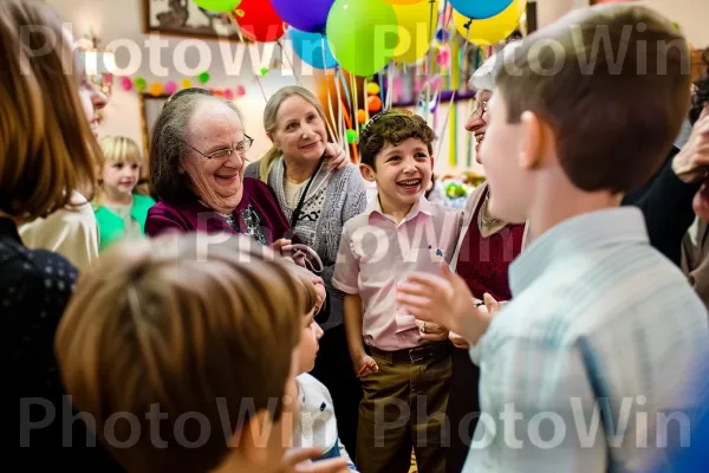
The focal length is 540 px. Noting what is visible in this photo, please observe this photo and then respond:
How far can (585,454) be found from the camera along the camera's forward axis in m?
0.64

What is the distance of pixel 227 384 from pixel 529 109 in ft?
1.64

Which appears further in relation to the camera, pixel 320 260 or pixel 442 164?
pixel 442 164

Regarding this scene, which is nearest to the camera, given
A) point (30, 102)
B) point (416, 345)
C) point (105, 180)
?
point (30, 102)

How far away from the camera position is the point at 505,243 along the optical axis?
141 centimetres

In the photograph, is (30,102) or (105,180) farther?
(105,180)

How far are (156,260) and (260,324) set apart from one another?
0.13m

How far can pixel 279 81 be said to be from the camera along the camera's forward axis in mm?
5488

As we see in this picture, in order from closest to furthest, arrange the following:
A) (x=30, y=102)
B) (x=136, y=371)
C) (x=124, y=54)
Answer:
(x=136, y=371), (x=30, y=102), (x=124, y=54)

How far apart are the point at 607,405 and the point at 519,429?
4.1 inches

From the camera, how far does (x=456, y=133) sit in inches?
215

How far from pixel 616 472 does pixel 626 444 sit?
4cm

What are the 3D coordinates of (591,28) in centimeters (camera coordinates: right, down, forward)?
(30, -26, 68)

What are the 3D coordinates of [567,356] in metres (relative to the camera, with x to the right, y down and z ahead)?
(0.24, 0.13, 0.60)

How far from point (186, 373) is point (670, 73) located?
67 cm

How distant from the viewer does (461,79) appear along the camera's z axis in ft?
16.4

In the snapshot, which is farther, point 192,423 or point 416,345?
point 416,345

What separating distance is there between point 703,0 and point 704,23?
165 millimetres

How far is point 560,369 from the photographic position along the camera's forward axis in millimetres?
603

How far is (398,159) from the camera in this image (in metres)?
1.68

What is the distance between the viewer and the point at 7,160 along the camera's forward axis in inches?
25.5

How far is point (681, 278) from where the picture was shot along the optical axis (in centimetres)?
67

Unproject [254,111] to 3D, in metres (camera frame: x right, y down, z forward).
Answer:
(-0.98, -1.23, 5.34)
